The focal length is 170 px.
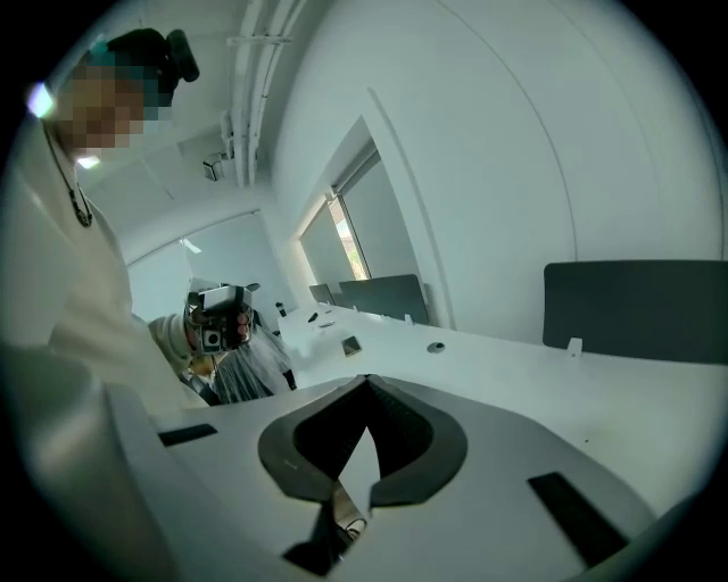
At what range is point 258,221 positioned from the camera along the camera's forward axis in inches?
86.02

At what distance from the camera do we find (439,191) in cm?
53.4

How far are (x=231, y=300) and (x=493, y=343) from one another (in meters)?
0.70

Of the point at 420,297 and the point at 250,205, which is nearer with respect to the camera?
the point at 420,297

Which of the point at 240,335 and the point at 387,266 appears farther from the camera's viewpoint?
the point at 387,266

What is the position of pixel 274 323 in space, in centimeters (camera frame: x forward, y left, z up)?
(234.3, 138.3, -44.4)

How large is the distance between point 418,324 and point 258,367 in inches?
29.50

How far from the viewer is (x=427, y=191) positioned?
0.57m

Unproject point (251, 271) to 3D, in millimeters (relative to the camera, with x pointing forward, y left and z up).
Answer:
(2186, 1670, 325)

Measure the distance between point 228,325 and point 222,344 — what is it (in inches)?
1.62

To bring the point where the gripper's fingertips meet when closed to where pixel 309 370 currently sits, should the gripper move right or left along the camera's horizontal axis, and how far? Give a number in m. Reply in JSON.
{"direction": "left", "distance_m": 0.264}

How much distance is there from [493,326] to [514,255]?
0.29m

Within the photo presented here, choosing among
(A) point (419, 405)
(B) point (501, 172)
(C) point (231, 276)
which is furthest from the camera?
(C) point (231, 276)

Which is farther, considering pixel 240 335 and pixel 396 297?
pixel 396 297

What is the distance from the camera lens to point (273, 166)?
1847 millimetres

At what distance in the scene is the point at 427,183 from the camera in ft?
1.82

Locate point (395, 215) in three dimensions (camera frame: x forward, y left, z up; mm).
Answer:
(962, -164, 468)

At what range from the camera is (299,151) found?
1.15 meters

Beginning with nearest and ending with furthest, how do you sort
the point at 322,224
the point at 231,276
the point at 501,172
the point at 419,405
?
the point at 419,405 < the point at 501,172 < the point at 322,224 < the point at 231,276

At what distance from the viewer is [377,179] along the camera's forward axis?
3.093 feet

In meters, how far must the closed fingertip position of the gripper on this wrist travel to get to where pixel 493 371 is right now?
0.49

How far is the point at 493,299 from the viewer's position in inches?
21.35

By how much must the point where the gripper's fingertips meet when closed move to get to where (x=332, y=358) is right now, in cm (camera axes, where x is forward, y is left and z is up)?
(67.6, 16.1, -26.0)

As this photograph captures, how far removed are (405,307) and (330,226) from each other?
1.16 meters

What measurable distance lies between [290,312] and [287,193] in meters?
1.61

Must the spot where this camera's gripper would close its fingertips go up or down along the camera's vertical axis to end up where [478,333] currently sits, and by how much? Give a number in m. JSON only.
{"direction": "down", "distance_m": 0.117}

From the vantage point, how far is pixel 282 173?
5.396ft
